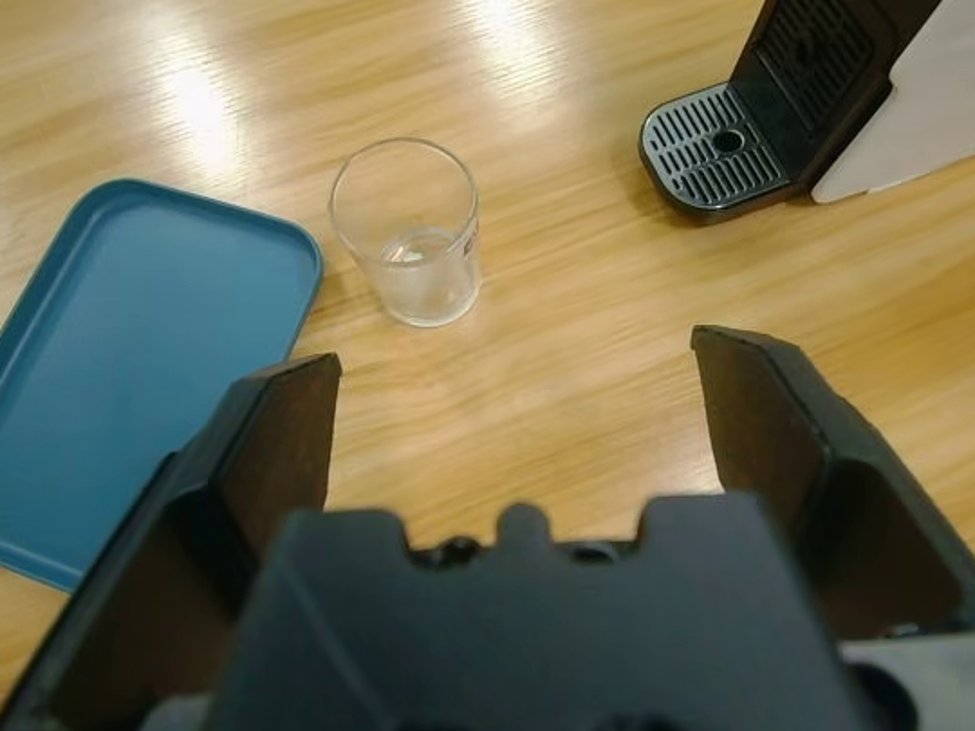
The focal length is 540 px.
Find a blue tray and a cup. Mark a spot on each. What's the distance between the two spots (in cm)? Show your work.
Blue tray: pixel (165, 293), depth ~ 33.6 cm
Cup: pixel (401, 206), depth ~ 34.2 cm
Offset across the image ~ 15.8 cm
Depth offset = 34.2 - 33.6 = 0.6 cm
Total distance = sqrt(offset across the image**2 + depth offset**2) = sqrt(15.8**2 + 0.6**2) = 15.8 cm
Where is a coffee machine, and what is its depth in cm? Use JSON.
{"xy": [907, 49], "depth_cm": 23.2}
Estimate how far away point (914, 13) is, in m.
0.22
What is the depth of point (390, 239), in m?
0.35
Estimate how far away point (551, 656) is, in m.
0.05
